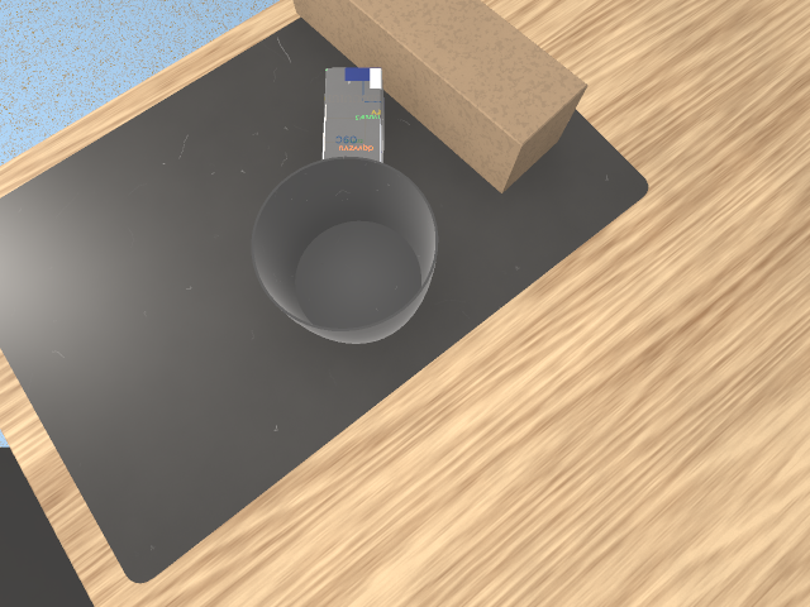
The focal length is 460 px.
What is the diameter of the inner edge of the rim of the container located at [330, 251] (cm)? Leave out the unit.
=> 9.1
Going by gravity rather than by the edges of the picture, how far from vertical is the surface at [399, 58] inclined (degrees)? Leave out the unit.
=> 0
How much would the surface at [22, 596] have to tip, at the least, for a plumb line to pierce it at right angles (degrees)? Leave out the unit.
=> 90
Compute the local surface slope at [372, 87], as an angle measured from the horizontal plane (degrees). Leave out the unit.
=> 0
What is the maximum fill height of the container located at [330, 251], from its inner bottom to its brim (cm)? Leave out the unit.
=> 6.6
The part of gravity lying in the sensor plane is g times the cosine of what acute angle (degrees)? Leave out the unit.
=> 76
